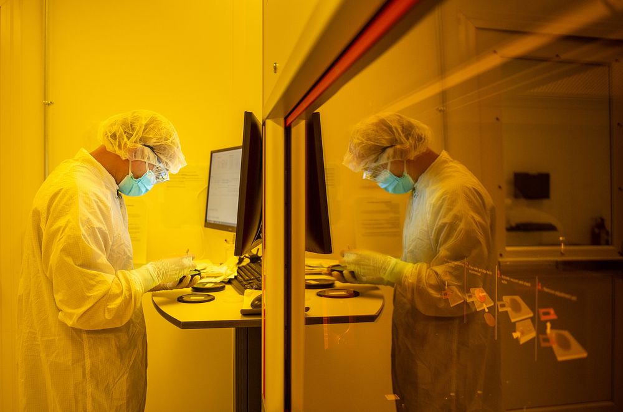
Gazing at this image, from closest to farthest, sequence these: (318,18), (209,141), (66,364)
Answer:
(318,18) → (66,364) → (209,141)

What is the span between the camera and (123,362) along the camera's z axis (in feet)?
4.39

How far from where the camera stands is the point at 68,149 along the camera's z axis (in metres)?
2.13

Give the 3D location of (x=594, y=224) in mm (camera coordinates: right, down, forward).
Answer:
(148, 10, 204)

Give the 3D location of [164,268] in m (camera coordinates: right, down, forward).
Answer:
(-0.57, 0.24, 1.51)

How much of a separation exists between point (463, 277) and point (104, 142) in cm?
151

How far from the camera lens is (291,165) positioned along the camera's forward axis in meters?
0.96

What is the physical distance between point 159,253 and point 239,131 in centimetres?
84

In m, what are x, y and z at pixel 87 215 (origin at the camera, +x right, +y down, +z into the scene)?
(-0.69, 0.03, 1.21)

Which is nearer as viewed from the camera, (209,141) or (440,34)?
(440,34)

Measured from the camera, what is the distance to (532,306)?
25 cm

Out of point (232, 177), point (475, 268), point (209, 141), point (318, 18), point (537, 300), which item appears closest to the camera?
point (537, 300)

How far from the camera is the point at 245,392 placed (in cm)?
151

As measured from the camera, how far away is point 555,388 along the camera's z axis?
0.25 m

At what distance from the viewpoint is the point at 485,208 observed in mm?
308

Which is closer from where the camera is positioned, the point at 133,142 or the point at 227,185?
the point at 133,142

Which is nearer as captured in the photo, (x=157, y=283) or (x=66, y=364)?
(x=66, y=364)

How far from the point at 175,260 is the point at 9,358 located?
1.24 m

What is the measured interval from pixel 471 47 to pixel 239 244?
0.98 m

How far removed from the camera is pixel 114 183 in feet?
4.91

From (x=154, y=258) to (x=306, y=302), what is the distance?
137 cm

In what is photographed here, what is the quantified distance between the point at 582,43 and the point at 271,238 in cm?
80

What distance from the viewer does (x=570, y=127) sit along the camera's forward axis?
8.8 inches
